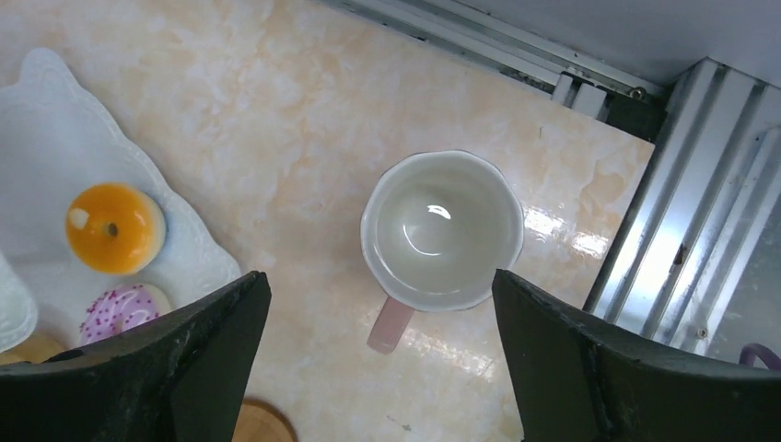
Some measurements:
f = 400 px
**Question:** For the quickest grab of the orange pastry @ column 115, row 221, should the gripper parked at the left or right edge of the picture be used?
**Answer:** Left.

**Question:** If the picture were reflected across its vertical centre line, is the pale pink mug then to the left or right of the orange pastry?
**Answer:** Left.

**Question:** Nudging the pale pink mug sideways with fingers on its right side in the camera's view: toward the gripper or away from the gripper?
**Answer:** Toward the gripper.

